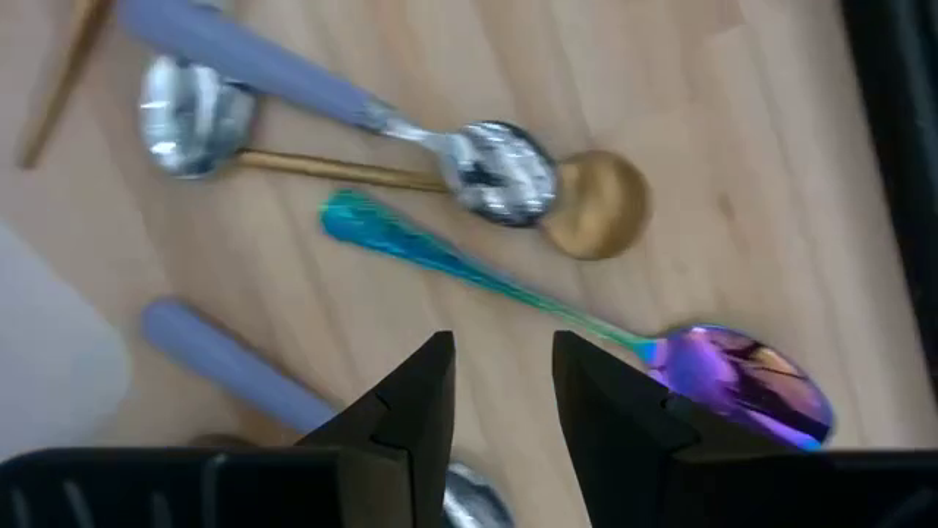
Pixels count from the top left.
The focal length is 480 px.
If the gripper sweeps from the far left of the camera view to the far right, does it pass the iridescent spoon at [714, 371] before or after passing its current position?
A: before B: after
B: after
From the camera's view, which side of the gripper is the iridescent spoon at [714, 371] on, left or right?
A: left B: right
B: right
